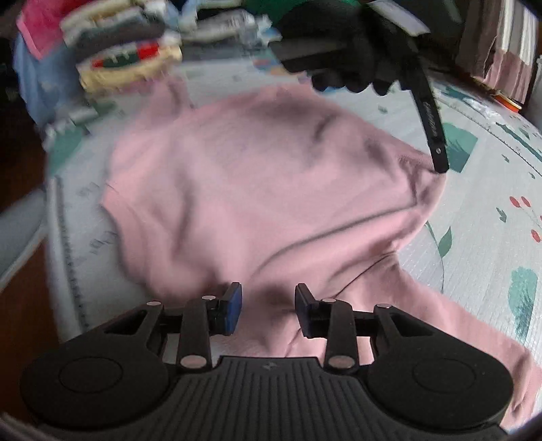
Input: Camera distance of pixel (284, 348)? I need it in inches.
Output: 5.4 inches
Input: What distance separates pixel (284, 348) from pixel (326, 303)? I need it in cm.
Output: 5.5 centimetres
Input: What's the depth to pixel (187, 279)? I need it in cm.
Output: 17.4 centimetres
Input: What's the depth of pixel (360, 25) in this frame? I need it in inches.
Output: 5.3 inches
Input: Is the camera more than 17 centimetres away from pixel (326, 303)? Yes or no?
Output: No
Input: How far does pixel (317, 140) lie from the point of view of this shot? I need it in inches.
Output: 11.2 inches
